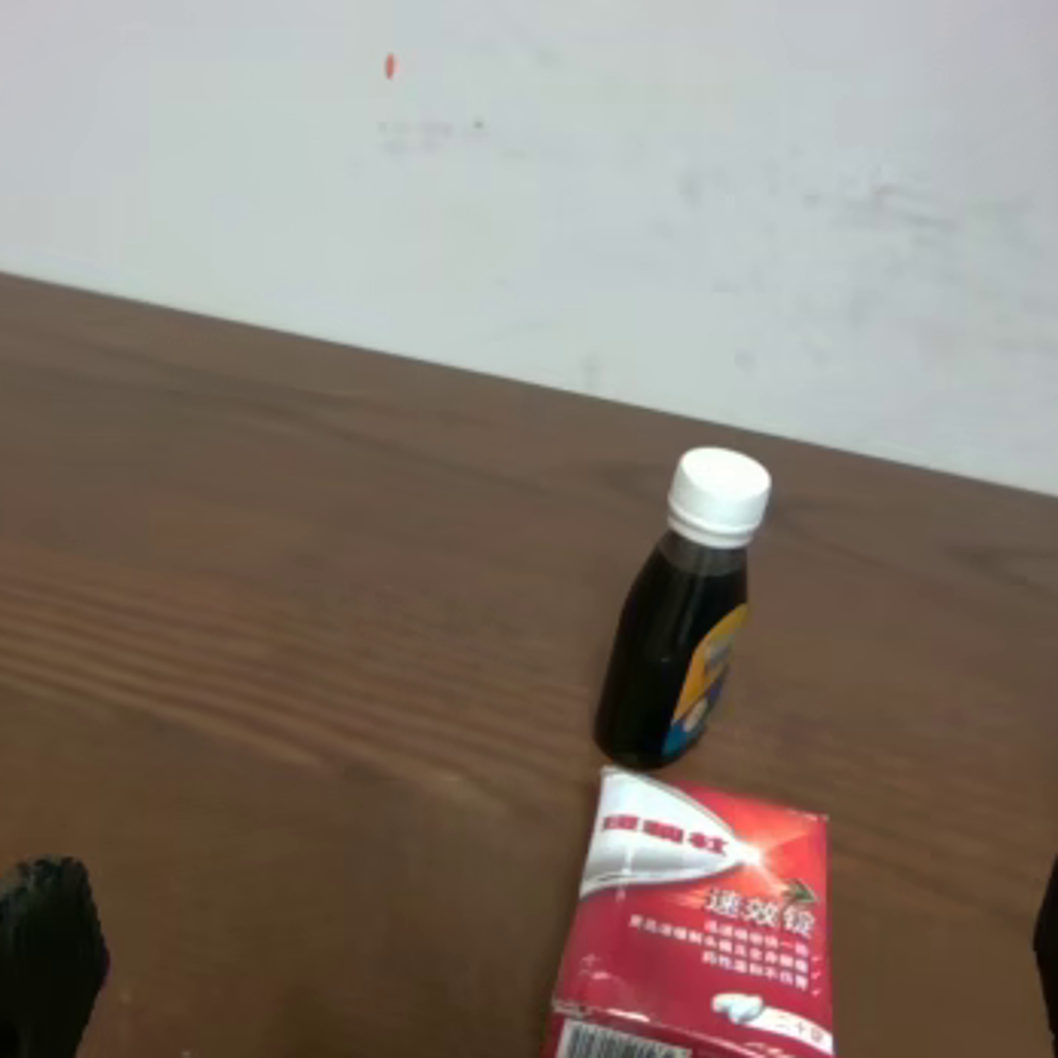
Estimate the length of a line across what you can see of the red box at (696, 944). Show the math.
Actual size ≈ 6.5 cm
Endpoints: (574, 918), (827, 973)
Apparent size = sqrt((827 - 574)^2 + (973 - 918)^2) = 259 px
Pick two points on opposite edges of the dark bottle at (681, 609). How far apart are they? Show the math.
Actual size ≈ 3.7 cm
Endpoints: (628, 592), (735, 627)
Apparent size = sqrt((735 - 628)^2 + (627 - 592)^2) = 113 px
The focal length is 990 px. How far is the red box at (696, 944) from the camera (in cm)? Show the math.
Distance = focal length * actual size / apparent size = 990 * 6.5 / 259 = 24.8 cm
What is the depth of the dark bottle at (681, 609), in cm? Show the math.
Distance = focal length * actual size / apparent size = 990 * 3.7 / 113 = 32.4 cm
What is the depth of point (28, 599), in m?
0.379
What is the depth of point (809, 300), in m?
0.555
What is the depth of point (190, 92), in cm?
55.5
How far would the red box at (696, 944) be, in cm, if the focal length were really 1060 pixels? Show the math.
Distance = focal length * actual size / apparent size = 1060 * 6.5 / 259 = 26.6 cm
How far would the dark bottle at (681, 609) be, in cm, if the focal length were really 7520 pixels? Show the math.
Distance = focal length * actual size / apparent size = 7520 * 3.7 / 113 = 246.2 cm
